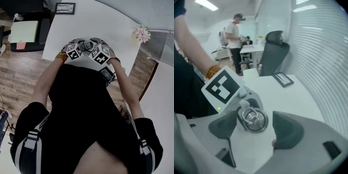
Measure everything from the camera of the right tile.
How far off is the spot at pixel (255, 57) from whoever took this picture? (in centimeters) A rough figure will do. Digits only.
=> 101
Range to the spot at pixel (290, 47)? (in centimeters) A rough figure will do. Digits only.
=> 45
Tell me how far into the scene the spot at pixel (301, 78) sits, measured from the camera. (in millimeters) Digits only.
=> 423
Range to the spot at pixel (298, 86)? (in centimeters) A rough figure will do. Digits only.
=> 36
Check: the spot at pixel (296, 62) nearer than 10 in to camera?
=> no
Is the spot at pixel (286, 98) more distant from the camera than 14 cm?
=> yes
